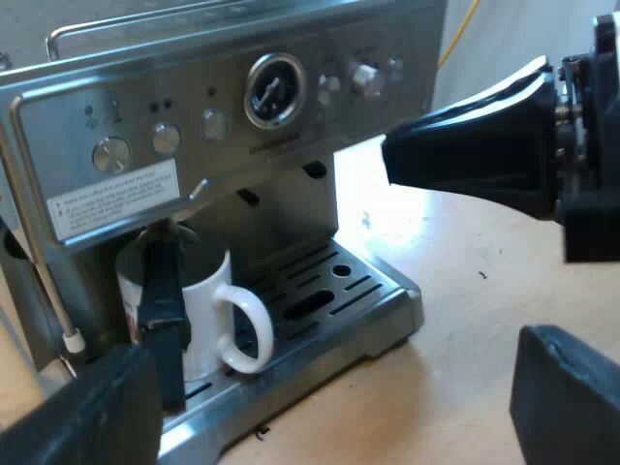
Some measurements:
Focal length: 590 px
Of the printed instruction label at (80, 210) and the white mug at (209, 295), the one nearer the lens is the printed instruction label.
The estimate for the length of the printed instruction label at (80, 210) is 2.7 inches.
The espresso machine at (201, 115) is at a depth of 12.6 inches.
